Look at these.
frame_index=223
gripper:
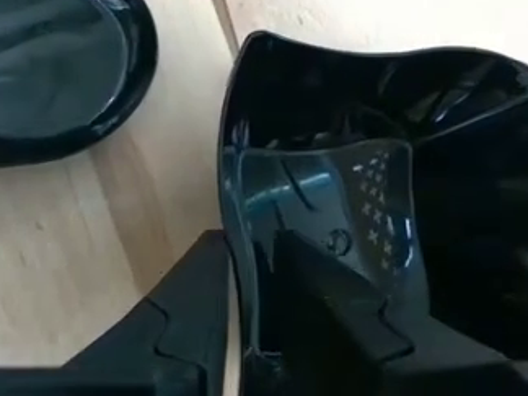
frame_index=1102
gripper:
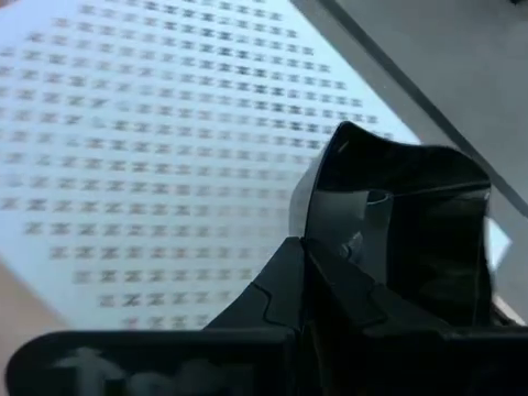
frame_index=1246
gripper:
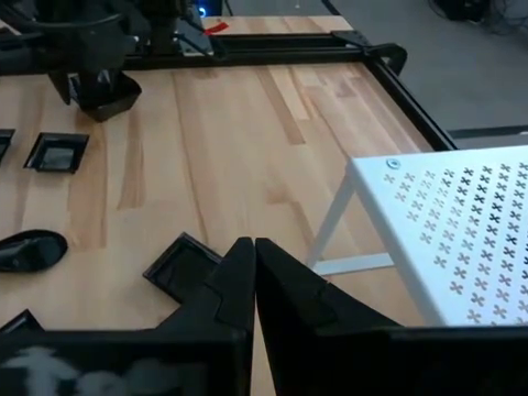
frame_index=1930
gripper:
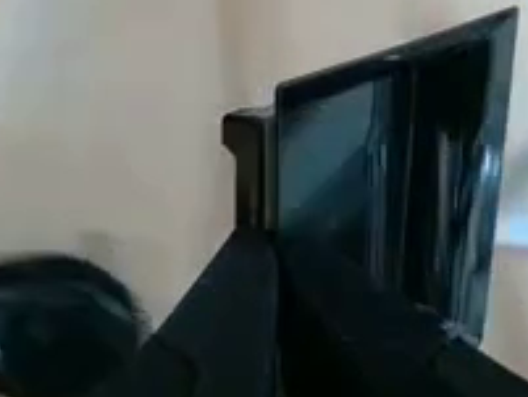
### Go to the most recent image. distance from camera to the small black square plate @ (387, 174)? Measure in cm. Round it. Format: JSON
{"answer_cm": 13}

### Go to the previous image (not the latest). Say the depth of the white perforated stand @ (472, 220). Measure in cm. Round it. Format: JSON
{"answer_cm": 24}

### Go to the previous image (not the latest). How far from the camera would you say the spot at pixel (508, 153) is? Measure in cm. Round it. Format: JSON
{"answer_cm": 29}

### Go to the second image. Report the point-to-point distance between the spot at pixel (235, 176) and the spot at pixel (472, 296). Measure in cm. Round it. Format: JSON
{"answer_cm": 13}

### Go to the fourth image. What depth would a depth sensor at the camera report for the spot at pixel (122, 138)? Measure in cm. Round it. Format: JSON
{"answer_cm": 32}

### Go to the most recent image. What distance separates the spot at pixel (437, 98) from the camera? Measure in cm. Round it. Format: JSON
{"answer_cm": 14}

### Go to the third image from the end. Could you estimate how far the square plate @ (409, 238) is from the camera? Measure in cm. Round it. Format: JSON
{"answer_cm": 15}

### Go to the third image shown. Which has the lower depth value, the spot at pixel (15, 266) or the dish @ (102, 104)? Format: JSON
{"answer": "spot at pixel (15, 266)"}

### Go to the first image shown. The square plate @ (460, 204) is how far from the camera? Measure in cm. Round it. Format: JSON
{"answer_cm": 13}

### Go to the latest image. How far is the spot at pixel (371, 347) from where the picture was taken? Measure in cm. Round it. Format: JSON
{"answer_cm": 7}

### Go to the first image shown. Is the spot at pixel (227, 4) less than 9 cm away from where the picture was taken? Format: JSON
{"answer": false}

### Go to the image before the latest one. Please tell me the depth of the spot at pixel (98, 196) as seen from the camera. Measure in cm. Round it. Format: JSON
{"answer_cm": 39}

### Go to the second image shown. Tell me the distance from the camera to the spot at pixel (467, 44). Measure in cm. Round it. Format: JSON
{"answer_cm": 181}

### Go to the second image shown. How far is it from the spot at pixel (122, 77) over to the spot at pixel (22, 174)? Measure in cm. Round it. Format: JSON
{"answer_cm": 7}

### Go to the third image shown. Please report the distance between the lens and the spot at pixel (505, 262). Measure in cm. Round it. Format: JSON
{"answer_cm": 22}

